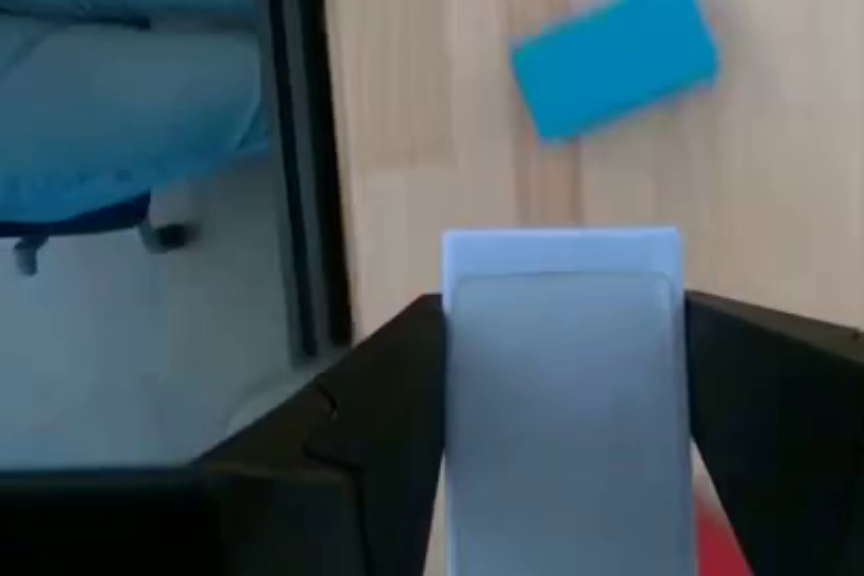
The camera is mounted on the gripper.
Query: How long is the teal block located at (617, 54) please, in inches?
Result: Around 2.5 in, longest side.
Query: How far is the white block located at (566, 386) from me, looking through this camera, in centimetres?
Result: Estimated at 9.2 cm.
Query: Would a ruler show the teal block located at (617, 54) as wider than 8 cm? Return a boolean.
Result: False
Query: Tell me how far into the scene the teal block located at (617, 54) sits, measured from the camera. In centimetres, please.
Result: Roughly 22.1 cm.
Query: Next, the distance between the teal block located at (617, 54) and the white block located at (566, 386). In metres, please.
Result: Just about 0.151 m.
